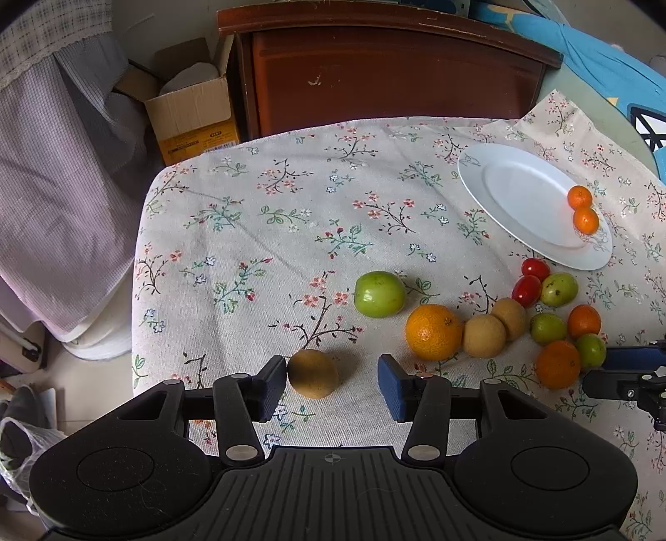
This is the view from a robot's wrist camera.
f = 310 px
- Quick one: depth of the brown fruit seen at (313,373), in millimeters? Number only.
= 153
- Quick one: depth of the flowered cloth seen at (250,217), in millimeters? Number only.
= 253
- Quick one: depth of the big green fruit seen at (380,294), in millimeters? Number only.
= 182
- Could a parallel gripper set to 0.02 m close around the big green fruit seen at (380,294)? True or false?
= false
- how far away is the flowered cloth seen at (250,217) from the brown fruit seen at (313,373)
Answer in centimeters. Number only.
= 15.6
